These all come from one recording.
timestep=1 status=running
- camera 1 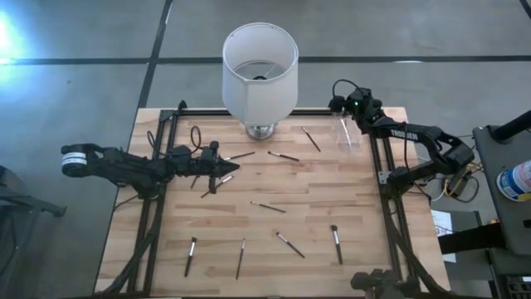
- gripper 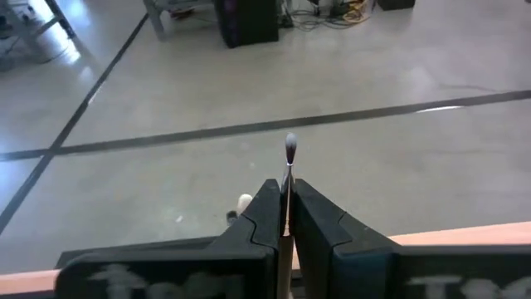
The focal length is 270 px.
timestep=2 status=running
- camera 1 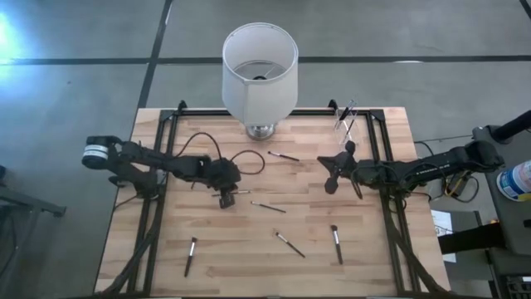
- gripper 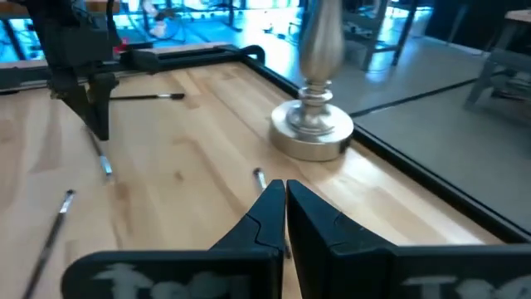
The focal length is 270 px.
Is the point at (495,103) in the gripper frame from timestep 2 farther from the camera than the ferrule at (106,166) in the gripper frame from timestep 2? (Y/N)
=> Y
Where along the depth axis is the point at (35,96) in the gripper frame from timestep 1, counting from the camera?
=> The camera is 2.12m from the point at (35,96) in the gripper frame from timestep 1.
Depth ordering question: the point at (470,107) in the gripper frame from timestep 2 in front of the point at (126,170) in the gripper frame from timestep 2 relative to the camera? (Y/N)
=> N
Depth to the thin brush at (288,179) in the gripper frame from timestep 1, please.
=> Depth: 0.09m.
